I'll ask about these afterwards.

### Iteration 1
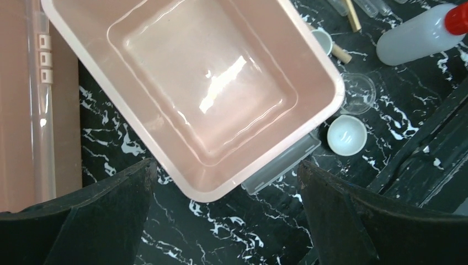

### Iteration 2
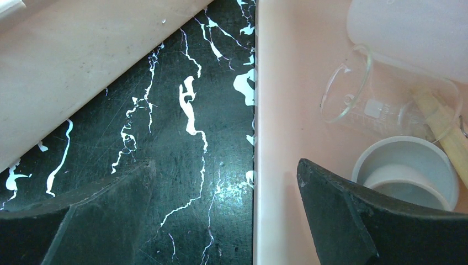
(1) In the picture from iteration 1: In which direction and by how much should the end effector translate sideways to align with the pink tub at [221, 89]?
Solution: 12 mm to the left
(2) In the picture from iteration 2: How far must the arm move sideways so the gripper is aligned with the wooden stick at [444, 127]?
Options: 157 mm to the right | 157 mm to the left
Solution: 157 mm to the right
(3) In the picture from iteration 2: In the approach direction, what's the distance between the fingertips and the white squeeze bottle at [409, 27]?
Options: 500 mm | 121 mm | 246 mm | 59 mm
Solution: 121 mm
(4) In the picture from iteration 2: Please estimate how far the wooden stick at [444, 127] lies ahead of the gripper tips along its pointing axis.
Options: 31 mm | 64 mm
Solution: 31 mm
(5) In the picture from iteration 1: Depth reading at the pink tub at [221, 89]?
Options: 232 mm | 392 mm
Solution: 392 mm
